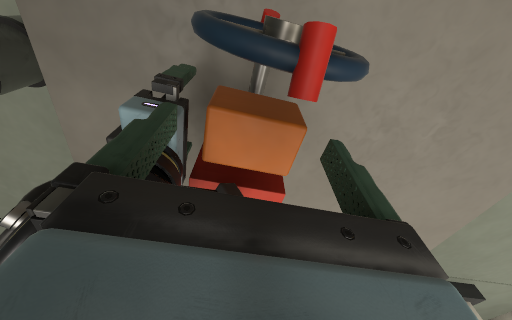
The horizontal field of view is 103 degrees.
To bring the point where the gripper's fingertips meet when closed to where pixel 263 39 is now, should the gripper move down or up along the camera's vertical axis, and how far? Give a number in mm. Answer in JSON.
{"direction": "up", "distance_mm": 31}

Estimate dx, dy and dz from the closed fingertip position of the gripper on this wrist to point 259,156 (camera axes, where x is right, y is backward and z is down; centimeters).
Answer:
(0.4, -4.6, 1.6)

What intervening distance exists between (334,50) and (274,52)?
0.246 feet

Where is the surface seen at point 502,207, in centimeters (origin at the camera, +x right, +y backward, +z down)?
(216.3, -180.1, 41.7)

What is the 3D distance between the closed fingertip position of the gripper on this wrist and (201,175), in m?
0.123

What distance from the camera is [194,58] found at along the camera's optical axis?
0.320 m

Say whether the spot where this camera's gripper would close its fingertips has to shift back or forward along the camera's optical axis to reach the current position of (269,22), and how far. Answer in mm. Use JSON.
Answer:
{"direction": "back", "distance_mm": 33}

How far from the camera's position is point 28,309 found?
34mm

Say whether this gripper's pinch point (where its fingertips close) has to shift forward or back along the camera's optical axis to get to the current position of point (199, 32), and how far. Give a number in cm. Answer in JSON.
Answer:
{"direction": "back", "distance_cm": 5.0}

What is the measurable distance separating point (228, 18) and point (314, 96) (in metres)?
0.101

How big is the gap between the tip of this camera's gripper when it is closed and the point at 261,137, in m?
0.034

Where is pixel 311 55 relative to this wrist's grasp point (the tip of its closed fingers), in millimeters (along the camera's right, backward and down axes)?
(23, 69, -23)

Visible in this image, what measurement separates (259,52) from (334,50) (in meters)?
0.078

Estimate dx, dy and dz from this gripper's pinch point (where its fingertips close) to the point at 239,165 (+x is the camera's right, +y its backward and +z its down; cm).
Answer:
(-1.6, -5.3, 2.5)

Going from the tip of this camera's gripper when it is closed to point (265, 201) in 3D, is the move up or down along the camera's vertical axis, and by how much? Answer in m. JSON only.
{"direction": "down", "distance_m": 0.033}

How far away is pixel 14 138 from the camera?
139.0 cm

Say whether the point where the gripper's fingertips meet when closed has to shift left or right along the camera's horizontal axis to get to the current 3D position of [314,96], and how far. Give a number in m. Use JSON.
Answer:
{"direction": "right", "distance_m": 0.026}

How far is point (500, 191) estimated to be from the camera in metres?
0.492

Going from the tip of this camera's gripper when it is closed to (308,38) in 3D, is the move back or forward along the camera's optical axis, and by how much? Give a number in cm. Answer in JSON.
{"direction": "back", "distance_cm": 6.9}

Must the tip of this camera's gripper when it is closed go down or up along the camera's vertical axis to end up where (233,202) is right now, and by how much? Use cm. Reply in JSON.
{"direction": "down", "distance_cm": 3.2}
